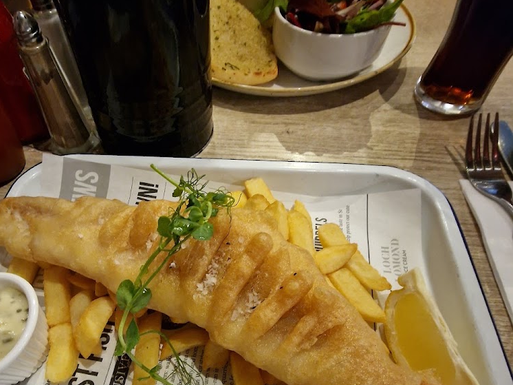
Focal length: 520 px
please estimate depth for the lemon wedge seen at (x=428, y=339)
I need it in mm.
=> Approximately 242 mm.
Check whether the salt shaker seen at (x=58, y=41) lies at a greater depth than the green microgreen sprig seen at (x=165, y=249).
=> Yes.
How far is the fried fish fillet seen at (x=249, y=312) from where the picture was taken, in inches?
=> 9.3 in from the camera.
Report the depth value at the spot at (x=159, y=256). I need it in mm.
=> About 255 mm from the camera.
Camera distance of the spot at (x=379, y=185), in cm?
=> 31.3 cm from the camera.
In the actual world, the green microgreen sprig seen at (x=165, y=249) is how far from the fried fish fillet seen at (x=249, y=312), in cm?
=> roughly 5.1 cm
